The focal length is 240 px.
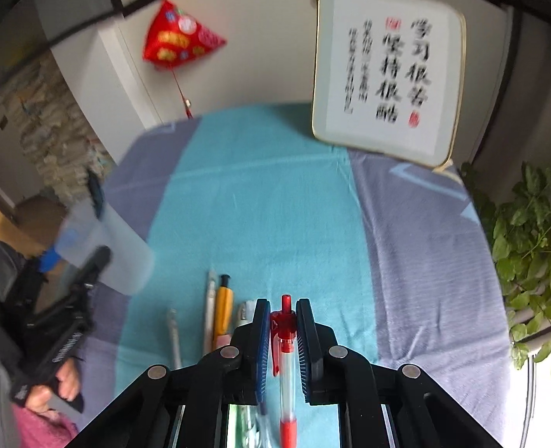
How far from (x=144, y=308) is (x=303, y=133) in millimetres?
313

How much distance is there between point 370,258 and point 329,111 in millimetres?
202

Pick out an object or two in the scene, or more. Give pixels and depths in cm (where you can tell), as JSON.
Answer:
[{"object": "cup", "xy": [127, 257], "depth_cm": 20.8}, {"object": "plant", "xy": [541, 243]}, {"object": "teal cloth", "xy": [269, 220], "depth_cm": 25.5}, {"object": "framed calligraphy board", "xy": [385, 71], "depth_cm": 23.3}, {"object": "yellow marker", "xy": [222, 309], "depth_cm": 19.7}, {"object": "red pen", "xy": [286, 371]}]

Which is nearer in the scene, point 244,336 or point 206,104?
point 244,336

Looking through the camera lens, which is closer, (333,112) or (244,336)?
(244,336)

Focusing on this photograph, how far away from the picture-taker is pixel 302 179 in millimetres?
283

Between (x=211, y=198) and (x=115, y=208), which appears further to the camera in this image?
(x=115, y=208)

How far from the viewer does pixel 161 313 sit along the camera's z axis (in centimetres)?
21.0

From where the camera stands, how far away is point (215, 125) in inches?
15.91

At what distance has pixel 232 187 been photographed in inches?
11.60

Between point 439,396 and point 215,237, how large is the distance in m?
0.242

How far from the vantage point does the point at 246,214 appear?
265 mm

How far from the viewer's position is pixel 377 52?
224mm

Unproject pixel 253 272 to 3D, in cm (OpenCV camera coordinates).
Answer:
(-2.1, 4.6, 22.2)

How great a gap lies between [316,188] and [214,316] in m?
0.176

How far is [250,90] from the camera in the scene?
1.922 ft

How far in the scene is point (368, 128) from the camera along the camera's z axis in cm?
27.9

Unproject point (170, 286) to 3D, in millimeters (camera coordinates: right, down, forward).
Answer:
(-110, 63, 227)
